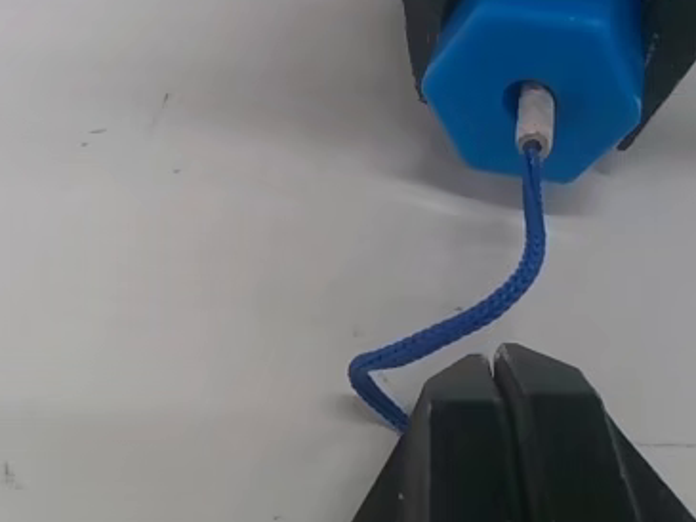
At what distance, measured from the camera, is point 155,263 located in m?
0.12

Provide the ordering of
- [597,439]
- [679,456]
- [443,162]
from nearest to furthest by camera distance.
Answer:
1. [597,439]
2. [679,456]
3. [443,162]

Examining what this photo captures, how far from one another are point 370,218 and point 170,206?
3.2 centimetres

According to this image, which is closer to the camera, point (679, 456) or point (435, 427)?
point (435, 427)

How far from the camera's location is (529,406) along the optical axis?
0.239 ft

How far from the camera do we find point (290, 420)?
0.10 meters

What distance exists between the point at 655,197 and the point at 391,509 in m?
0.08

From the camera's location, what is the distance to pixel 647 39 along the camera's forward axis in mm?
108

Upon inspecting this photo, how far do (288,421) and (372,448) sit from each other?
1.2 cm

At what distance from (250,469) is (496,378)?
36mm

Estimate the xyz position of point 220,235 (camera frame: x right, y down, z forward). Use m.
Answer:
(-0.020, -0.004, 0.122)

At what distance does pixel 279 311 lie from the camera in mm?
113

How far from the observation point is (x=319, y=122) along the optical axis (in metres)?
0.13

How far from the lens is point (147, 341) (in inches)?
4.39

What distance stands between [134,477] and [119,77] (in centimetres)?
7.6

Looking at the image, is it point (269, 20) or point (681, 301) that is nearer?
point (681, 301)

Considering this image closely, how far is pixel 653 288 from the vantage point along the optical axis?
0.370 feet

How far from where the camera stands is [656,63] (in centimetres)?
10.9

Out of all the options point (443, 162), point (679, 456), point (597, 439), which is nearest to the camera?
point (597, 439)

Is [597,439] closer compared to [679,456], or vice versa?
[597,439]

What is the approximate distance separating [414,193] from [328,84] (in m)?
0.03

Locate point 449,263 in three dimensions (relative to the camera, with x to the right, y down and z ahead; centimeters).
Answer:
(1.6, 0.0, 11.7)

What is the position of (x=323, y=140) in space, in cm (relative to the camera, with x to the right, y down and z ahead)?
(-0.4, -2.1, 13.2)
